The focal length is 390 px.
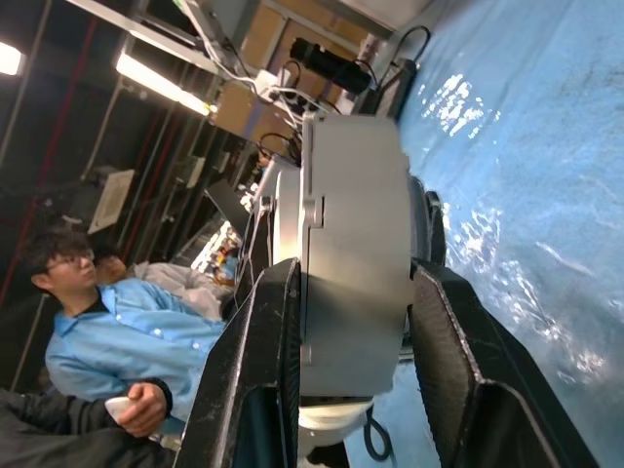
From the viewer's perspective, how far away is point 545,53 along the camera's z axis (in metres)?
0.308

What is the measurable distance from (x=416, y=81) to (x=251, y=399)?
69.6 centimetres

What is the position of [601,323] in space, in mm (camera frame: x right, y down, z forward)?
(126, 38, 164)

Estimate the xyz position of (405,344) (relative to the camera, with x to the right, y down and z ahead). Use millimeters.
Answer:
(26, 30, 105)

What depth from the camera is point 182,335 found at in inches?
41.55

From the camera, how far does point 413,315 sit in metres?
0.088

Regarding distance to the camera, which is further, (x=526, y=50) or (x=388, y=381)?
(x=526, y=50)

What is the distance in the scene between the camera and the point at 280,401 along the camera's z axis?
62 millimetres

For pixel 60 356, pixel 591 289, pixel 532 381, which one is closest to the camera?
pixel 532 381

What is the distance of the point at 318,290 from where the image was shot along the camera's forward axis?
0.311 ft

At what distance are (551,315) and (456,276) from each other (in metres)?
0.145

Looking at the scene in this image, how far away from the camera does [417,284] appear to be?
8.5 cm

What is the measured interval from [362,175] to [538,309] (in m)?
0.153

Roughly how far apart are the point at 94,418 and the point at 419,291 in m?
1.123

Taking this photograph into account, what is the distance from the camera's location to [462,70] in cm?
46.1

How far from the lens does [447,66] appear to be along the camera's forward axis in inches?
20.81

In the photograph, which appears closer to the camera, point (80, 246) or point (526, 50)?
point (526, 50)

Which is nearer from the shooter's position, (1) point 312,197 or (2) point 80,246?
(1) point 312,197

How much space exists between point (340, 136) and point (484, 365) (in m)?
0.069

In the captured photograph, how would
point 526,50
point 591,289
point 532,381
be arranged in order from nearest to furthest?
point 532,381 < point 591,289 < point 526,50

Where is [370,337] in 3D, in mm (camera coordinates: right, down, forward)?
(16, 26, 98)

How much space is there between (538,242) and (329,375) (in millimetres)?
175

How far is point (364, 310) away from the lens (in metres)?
0.095
